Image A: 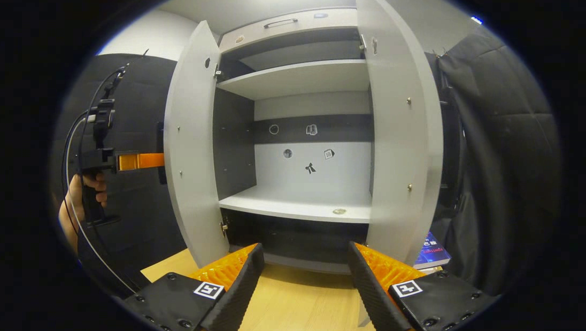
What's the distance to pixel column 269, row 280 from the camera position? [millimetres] 437 millimeters.
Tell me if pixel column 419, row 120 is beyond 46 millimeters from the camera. Yep.
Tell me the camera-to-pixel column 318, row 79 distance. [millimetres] 466 millimeters.
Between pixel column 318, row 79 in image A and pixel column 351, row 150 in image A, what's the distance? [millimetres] 310 millimeters.
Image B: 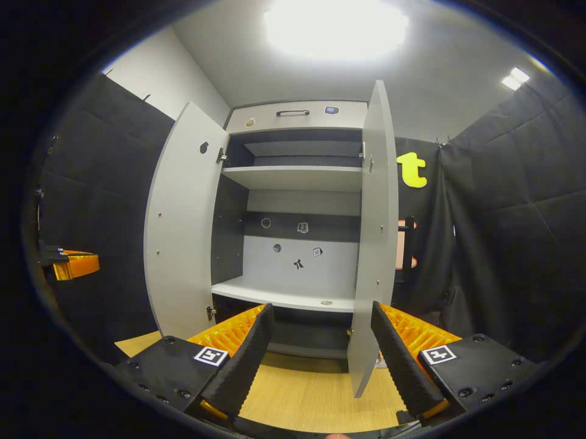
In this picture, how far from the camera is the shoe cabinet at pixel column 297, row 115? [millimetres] 578 millimeters.
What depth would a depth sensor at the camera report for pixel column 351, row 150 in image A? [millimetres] 604 millimeters.
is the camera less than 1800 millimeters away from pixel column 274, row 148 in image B Yep.
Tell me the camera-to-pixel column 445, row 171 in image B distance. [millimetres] 834 millimeters.
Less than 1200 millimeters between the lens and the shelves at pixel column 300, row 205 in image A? Yep.
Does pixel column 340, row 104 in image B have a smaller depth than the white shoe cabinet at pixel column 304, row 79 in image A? Nope.
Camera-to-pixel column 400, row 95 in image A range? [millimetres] 149 millimeters.
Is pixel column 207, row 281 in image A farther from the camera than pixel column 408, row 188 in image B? Nope.
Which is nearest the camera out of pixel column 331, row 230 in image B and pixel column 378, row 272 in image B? Pixel column 378, row 272 in image B.
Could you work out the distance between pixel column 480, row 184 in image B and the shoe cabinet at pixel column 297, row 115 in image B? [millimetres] 934 millimeters.
